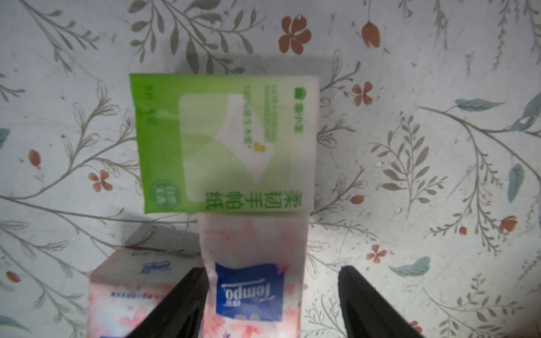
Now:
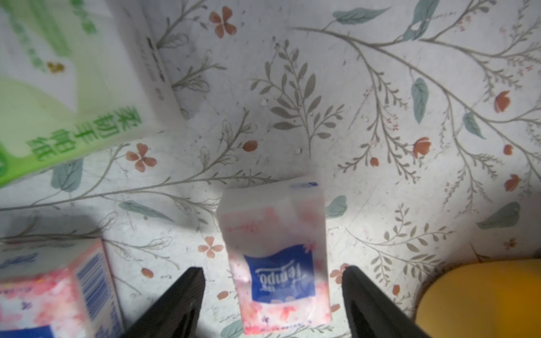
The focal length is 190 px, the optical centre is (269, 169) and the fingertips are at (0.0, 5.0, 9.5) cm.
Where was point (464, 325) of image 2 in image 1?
out of view
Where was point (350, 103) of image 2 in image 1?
[453, 176]
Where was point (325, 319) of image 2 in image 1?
out of view
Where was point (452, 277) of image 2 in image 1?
out of view
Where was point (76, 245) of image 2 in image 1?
[193, 258]
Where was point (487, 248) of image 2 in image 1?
out of view
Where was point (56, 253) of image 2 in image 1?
[183, 263]
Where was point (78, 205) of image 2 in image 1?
[191, 227]
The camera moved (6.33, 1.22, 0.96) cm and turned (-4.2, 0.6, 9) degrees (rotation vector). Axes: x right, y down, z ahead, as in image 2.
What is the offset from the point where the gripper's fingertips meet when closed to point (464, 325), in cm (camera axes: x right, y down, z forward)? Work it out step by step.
In image 1: out of view, so can't triangulate
Estimated depth: about 11.4 cm
Right of the camera: about 11.8 cm
Down from the camera: about 8.9 cm
From the fingertips = (right, down, depth) - fingertips = (11.8, 8.9, 11.4) - (0.0, 5.0, 9.5) = (11.8, 3.9, 1.9) cm
Would closing now pinch that exact spot? no
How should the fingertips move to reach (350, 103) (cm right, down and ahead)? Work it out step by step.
In image 1: (453, 176)
Lens distortion: small
Corrected for the turn = (453, 176) rotated by (4.2, -0.6, -9) degrees = (448, 134)
Parallax in x = 448 - 350 = 98 px
Pixels from centre = 448 - 269 = 179 px
Depth = (focal length * move right - pixels from centre * move ahead) / parallax = (190 * 6.33 - 179 * 0.96) / 98 = (1202.7 - 171.84) / 98 = 1030.86 / 98 = 10.5 cm
Right of the camera: about 4.5 cm
Down from the camera: about -3.4 cm
From the fingertips = (right, down, depth) - fingertips = (4.5, -3.4, 10.5) - (0.0, 5.0, 9.5) = (4.5, -8.4, 1.0) cm
Would closing now pinch that exact spot? no
